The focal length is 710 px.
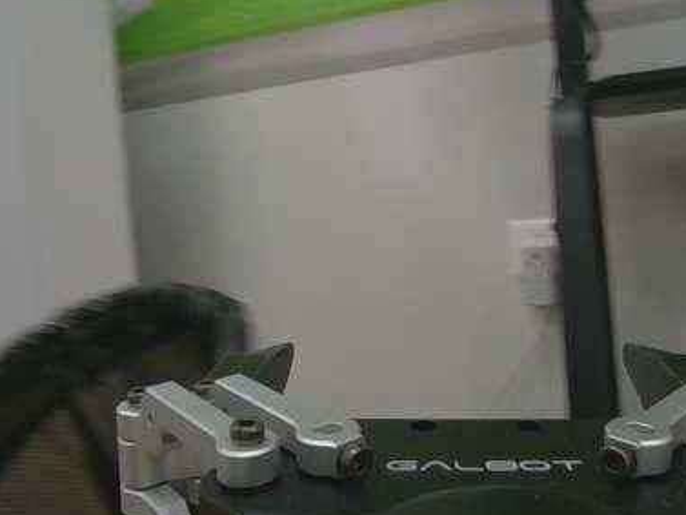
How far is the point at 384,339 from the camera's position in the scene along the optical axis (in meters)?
1.148

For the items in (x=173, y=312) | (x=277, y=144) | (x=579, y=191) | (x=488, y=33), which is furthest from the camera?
(x=277, y=144)

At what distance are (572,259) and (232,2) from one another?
772 mm

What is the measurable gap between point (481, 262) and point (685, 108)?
37.2 centimetres

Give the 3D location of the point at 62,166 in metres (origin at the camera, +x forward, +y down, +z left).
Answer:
(0.924, -0.115, 0.347)

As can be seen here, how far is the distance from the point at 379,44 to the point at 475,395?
1.843 ft

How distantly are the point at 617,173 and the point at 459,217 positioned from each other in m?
0.242

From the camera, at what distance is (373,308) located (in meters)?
1.150

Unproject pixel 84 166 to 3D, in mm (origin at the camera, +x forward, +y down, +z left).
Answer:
(956, -119, 331)

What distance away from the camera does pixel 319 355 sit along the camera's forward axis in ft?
3.956

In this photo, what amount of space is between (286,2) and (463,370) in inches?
25.75

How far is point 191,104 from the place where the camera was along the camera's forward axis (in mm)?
1259

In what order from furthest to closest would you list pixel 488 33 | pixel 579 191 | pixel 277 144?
pixel 277 144 → pixel 488 33 → pixel 579 191

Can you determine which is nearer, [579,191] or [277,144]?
[579,191]

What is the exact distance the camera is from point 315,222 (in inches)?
46.39

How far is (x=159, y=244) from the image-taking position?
132.6 cm

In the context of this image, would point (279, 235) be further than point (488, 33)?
Yes

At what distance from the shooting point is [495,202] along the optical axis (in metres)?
1.039

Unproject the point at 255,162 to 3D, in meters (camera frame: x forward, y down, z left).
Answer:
(1.216, -0.161, 0.145)

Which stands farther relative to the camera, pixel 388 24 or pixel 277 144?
pixel 277 144

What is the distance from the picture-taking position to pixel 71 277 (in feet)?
3.060

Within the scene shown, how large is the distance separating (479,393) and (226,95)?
0.646m

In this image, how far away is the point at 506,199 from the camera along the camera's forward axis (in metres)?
1.031
